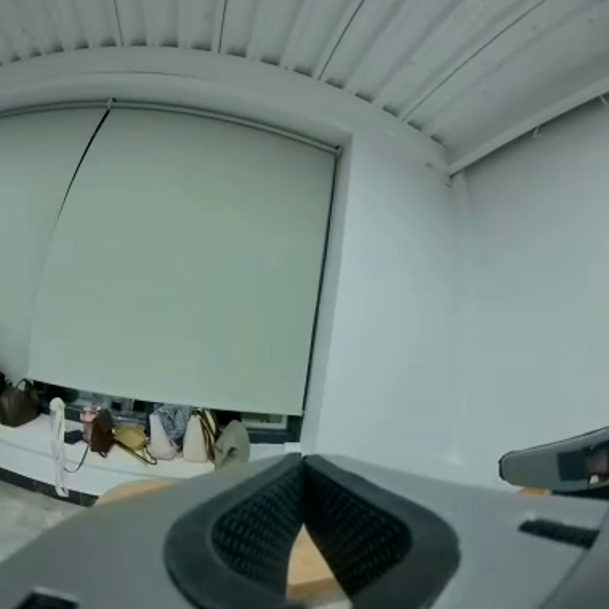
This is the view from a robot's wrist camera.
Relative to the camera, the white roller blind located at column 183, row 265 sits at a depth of 128.2cm.
